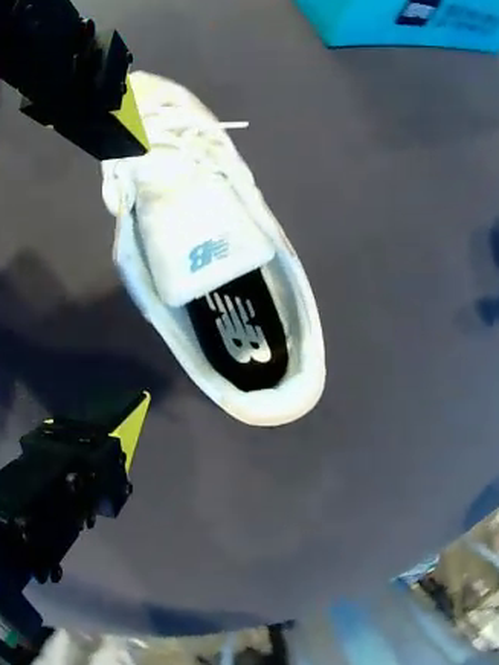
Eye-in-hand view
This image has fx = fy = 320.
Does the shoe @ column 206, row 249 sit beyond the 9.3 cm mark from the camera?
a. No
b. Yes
b
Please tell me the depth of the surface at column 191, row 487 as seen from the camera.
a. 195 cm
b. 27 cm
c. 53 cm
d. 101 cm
b
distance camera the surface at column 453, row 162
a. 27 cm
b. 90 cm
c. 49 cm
a
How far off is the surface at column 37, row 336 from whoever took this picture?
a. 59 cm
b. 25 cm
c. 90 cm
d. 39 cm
b
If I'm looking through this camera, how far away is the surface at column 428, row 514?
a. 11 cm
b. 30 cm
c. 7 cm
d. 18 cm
b
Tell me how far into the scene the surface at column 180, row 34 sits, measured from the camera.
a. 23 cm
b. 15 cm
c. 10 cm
a
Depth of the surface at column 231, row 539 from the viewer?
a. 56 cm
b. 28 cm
b
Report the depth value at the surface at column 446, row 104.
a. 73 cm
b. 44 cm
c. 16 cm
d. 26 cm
d
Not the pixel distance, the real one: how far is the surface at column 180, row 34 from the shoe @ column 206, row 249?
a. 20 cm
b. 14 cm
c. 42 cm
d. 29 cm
d
